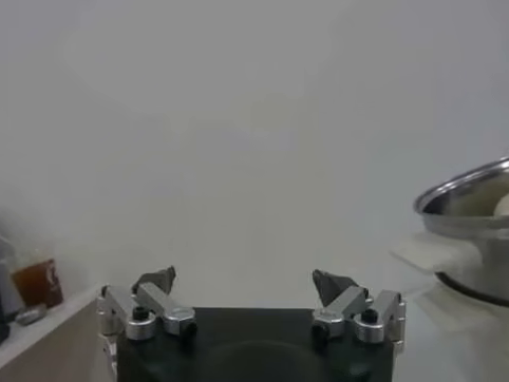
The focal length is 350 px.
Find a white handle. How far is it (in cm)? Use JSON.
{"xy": [433, 252], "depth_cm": 29.4}
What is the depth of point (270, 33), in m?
0.664
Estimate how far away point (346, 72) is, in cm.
64.6
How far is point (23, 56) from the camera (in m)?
0.742
